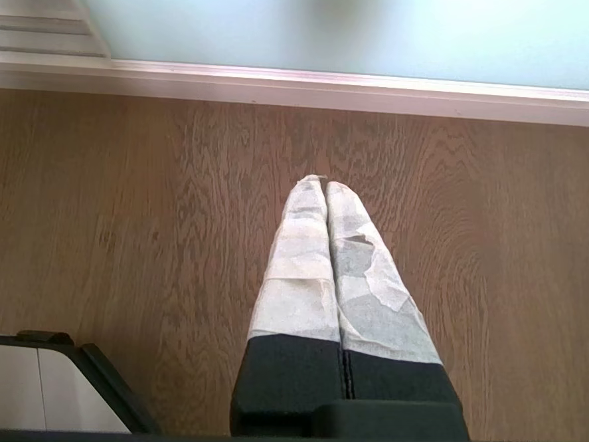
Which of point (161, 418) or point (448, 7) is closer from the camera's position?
point (448, 7)

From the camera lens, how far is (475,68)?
2.128ft

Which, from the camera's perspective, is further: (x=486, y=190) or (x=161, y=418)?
(x=486, y=190)

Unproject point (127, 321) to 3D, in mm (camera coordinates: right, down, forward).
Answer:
(-261, 157, 665)

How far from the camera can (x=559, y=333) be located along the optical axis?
2.296ft

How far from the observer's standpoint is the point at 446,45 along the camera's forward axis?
60.4 cm

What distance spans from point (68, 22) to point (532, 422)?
98.8 centimetres

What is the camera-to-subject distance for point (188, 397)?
643 millimetres

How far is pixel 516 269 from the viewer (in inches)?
28.36

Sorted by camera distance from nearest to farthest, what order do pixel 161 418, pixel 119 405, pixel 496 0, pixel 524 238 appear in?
pixel 119 405
pixel 496 0
pixel 161 418
pixel 524 238

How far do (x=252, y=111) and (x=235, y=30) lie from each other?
171 millimetres

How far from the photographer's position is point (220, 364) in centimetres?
65.7

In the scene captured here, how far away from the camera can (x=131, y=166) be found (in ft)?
2.383

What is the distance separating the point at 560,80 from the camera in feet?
2.196

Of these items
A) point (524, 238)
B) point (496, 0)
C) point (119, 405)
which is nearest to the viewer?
point (119, 405)

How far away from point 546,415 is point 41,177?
0.898 m

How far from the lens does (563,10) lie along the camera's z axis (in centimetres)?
52.9

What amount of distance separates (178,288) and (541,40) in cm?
63.5

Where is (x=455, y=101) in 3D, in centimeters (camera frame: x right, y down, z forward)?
(27.5, -20.3, 73.4)

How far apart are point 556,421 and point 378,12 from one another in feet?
2.141

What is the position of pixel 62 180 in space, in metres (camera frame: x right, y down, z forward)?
(-0.394, -0.069, 0.715)

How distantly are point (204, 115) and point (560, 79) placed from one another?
1.893 ft

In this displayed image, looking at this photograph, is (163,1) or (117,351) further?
(117,351)
